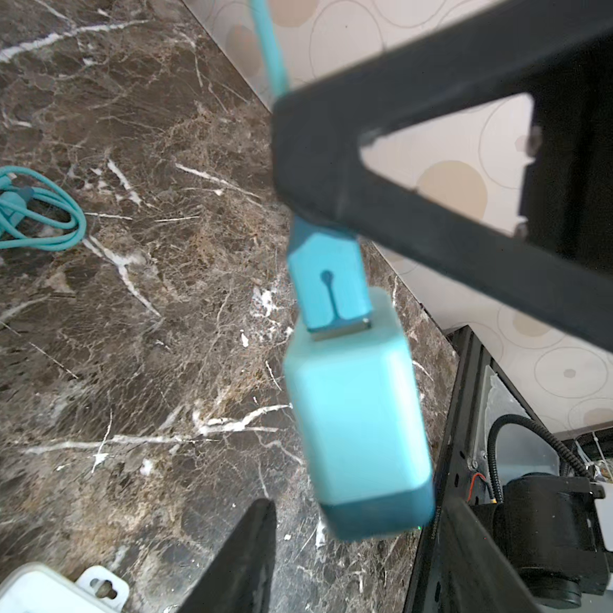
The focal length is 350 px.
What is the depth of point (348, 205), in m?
0.061
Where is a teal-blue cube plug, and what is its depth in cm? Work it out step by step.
Location: (352, 385)
Edge pixels: (340, 334), (387, 533)
Span in pixels = sqrt((387 - 340)**2 + (533 - 334)**2) = 204 px
Actual span ~ 4.4 cm
Distance from the camera = focal length * actual span / span in pixels = 350 * 4.4 / 204 = 7.5 cm
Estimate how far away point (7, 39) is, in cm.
26.7
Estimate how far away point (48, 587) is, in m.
0.158
